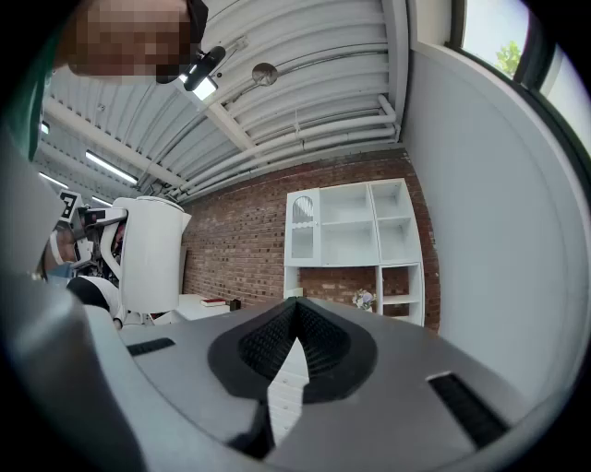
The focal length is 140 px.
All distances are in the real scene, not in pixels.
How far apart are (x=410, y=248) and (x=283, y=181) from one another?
1625 millimetres

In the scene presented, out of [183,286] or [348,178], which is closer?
[348,178]

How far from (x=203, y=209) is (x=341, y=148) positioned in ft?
8.364

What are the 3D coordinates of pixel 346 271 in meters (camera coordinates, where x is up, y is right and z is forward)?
(-0.385, 0.463, 1.222)

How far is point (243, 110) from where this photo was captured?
4.345 feet

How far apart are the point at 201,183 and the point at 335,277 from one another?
8.462 ft

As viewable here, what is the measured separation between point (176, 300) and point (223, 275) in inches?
68.04

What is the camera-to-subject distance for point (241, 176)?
196.3 centimetres

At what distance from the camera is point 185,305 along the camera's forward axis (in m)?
1.271

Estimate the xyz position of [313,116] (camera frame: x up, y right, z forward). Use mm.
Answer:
(1398, 205, 1430)

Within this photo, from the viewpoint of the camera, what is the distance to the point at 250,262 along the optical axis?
5.383ft

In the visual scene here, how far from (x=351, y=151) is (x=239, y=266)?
6.700 feet

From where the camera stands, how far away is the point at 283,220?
163.5 centimetres

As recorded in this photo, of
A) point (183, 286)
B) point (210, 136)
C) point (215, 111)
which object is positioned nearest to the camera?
point (215, 111)

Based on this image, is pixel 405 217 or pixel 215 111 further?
pixel 215 111

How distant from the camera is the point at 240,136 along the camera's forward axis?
1583mm

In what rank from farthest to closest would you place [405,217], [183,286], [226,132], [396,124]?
[183,286] → [226,132] → [396,124] → [405,217]

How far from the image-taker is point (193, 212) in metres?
2.521

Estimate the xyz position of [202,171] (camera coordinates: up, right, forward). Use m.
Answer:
(1.188, -1.888, 2.366)

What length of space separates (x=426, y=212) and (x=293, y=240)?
4.382 ft

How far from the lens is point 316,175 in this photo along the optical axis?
1.652 meters

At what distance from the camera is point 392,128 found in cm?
108.5

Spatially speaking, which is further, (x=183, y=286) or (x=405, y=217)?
(x=183, y=286)
